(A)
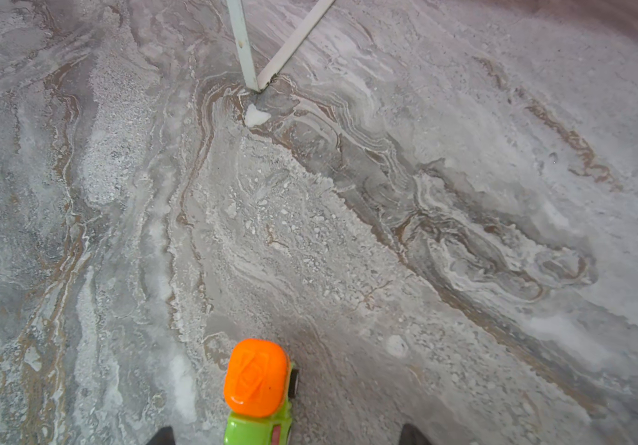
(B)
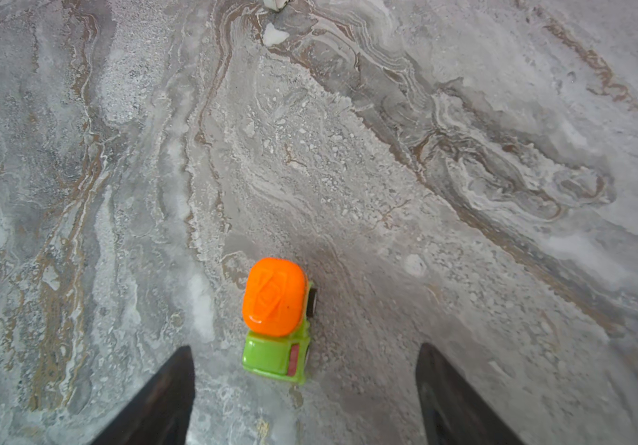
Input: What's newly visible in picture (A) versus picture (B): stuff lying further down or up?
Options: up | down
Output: up
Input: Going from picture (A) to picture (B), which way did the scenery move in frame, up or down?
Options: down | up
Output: up
